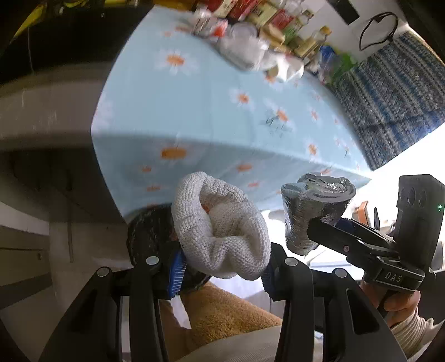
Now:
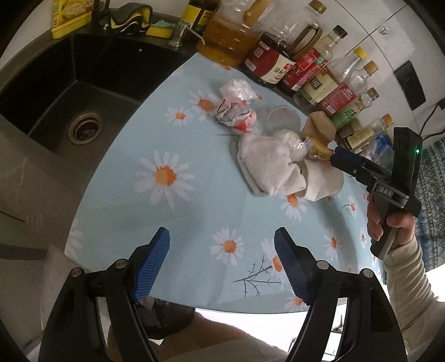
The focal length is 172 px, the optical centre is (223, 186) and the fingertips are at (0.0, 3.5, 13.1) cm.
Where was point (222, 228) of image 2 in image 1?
[231, 89]
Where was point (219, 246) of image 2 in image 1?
[235, 98]
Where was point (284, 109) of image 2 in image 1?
[241, 24]
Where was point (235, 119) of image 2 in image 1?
[212, 28]
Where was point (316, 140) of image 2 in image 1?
[271, 40]
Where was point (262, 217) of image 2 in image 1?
[254, 84]
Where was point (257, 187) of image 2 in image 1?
[244, 63]
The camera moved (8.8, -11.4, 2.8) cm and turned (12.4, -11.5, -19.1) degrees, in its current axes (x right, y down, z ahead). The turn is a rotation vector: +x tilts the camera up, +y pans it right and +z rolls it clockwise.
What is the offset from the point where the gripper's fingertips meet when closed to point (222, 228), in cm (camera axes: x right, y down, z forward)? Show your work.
Same point in image 1: (231, 89)
Lens distortion: too large to triangulate
Depth ≈ 18.6 cm
Right of the camera = (x - centre x) × depth / focal length = (222 - 223) × 18.6 / 172 = -0.1 cm
Down from the camera = (y - centre y) × depth / focal length = (228 - 186) × 18.6 / 172 = 4.5 cm
Offset = (right, down, depth) - fingertips = (-0.1, 4.5, 18.6) - (0.0, 3.5, 13.1) = (-0.1, 1.0, 5.5) cm
Is that point where the fingertips would close? no
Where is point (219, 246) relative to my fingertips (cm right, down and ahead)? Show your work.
Same point in image 1: (235, 98)
Lens distortion: too large to triangulate
Depth ≈ 17.6 cm
Right of the camera ≈ -0.4 cm
Down from the camera ≈ 6.5 cm
Offset = (right, down, depth) - fingertips = (-0.4, 6.5, 17.6) - (0.0, 3.5, 13.1) = (-0.4, 3.0, 4.5) cm
Is that point where the fingertips would close? no
